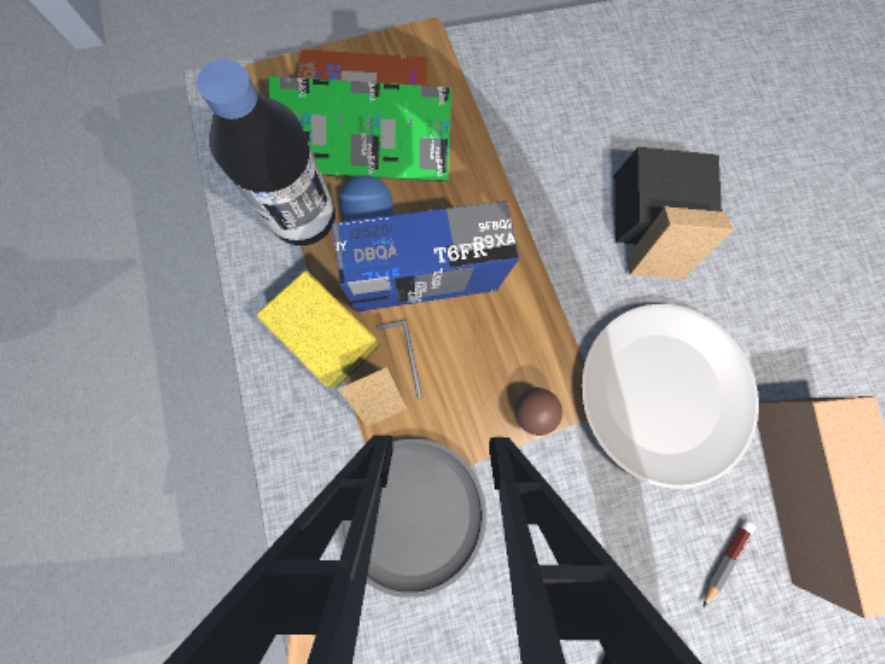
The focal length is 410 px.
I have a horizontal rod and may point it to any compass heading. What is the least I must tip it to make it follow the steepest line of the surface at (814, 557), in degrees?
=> 90 degrees
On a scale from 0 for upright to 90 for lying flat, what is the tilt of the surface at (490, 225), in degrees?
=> 90 degrees
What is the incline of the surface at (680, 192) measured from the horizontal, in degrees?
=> 0 degrees
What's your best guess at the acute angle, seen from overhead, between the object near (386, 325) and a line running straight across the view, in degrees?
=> 78 degrees
